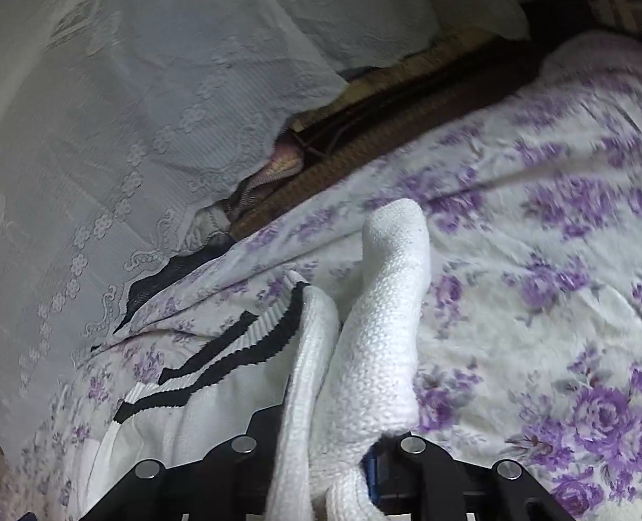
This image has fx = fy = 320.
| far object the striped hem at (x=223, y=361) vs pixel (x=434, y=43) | pixel (x=434, y=43) |
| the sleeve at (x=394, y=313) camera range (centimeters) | 11.6 |
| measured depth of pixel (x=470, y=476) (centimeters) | 6.5 |
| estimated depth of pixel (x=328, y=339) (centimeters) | 12.0 |
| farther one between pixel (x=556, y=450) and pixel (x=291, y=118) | pixel (x=291, y=118) |
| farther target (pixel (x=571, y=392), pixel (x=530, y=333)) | pixel (x=530, y=333) |
